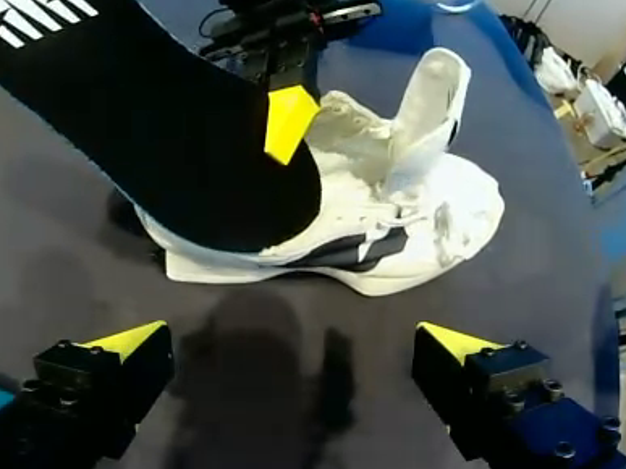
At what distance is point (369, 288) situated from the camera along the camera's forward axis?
26.0cm

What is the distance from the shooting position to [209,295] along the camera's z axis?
249 mm

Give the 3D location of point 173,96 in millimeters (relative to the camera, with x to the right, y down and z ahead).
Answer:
(-58, -57, 125)

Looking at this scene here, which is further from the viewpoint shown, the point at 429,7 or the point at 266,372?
the point at 429,7

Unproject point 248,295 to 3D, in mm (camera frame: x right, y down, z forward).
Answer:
(-49, 47, 255)

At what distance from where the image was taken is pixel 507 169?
348 mm

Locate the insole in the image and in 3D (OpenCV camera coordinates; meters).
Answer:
(118,76), at (-0.074, -0.058, 0.104)

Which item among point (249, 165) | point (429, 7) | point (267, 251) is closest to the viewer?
point (249, 165)

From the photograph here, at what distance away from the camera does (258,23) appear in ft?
0.63

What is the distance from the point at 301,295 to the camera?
262 millimetres

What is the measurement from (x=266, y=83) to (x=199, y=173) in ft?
0.22

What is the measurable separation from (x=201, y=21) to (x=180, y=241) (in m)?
0.31

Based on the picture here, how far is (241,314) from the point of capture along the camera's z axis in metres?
0.25

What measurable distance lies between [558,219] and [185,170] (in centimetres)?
40.7

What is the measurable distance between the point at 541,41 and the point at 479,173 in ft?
7.78

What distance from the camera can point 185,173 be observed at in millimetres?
149

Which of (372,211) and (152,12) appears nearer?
(372,211)

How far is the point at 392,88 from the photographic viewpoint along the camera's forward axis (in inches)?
14.21
